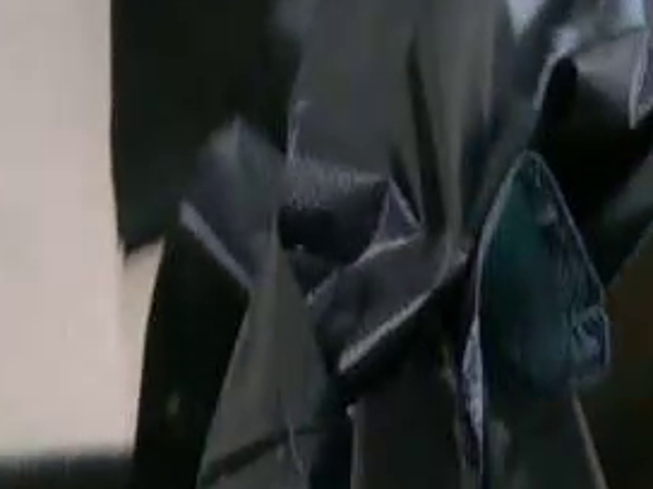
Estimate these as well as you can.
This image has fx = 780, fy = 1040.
How far is point column 27, row 77 from where the picture was taken? Roughly is fine. Tell me briefly.
The depth is 37 centimetres.
How far is point column 116, row 284 from where the picture was taken? Roughly is fine. Tell me briefly.
The depth is 43 centimetres.
How far is point column 157, row 178 from where the picture was taken? Roughly is fine. Tell me briefly.
The depth is 33 centimetres.
How far is point column 140, row 188 from where the picture was taken? Roughly is fine. Tell me briefly.
The depth is 33 centimetres.
How far is point column 118, row 293 from where the picture was taken? Roughly is fine. Tell me briefly.
The depth is 43 centimetres.
